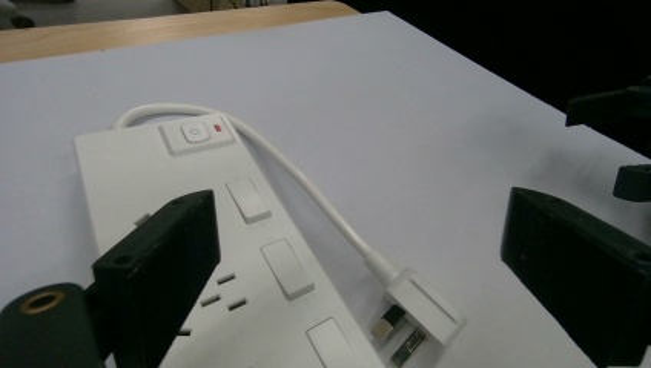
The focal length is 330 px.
Give me the depth of the plug at x=418, y=312. A rough figure will do.
Answer: 15 cm
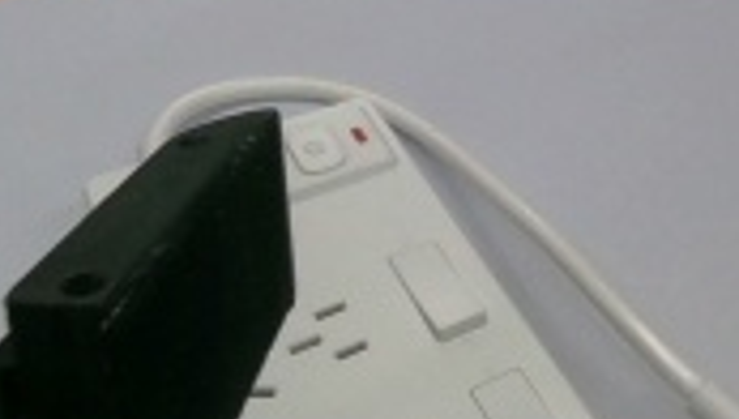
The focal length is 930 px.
Give me the depth of the red indicator at x=360, y=134. A rough figure will do.
Answer: 28 cm
